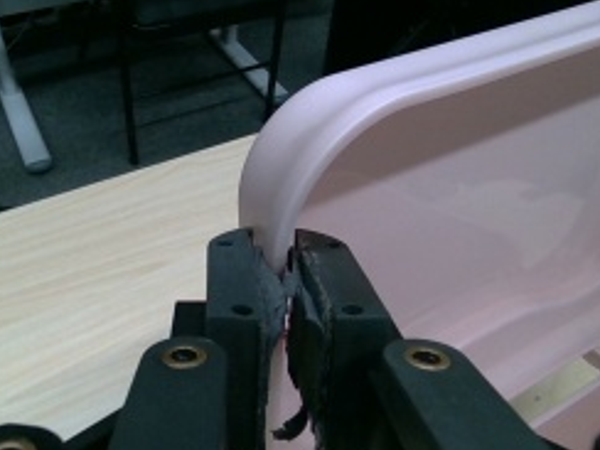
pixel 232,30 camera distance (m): 1.849
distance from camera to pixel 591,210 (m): 0.244
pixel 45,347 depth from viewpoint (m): 0.351
